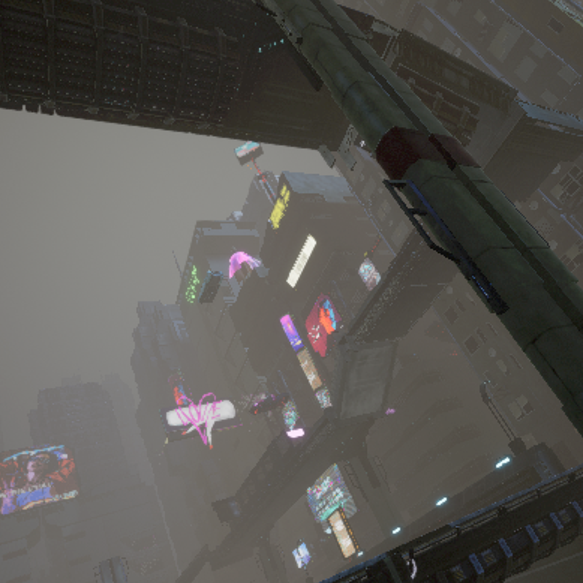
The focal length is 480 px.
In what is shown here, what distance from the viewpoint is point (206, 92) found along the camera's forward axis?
18.2 m

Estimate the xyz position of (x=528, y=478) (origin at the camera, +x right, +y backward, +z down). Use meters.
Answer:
(11.88, -22.33, 9.41)

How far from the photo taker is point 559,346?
749 centimetres

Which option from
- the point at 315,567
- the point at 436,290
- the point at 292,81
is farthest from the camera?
the point at 315,567

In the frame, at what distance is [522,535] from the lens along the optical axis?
13627 mm

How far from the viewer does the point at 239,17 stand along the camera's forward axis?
18266 mm

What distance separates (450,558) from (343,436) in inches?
1105

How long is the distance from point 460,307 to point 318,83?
26.7 m

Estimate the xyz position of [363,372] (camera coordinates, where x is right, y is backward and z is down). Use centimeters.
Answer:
(568, -3656, 649)

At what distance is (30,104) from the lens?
1830 centimetres

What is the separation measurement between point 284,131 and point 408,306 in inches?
614

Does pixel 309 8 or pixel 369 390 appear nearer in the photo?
pixel 309 8

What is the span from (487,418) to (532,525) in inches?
1188

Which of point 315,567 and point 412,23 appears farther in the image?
point 315,567

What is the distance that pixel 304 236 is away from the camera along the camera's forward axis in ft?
189

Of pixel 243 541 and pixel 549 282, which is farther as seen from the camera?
pixel 243 541

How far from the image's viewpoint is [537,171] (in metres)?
26.6

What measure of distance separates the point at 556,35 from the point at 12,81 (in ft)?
104

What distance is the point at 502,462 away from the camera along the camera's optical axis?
82.3 feet

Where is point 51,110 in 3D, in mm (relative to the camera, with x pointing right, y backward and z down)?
(-8510, -18748, -6271)

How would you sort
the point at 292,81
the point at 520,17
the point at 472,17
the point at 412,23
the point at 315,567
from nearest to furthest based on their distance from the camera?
the point at 292,81 → the point at 520,17 → the point at 472,17 → the point at 412,23 → the point at 315,567

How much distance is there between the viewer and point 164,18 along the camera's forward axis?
676 inches

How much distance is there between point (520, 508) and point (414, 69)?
60.1 feet
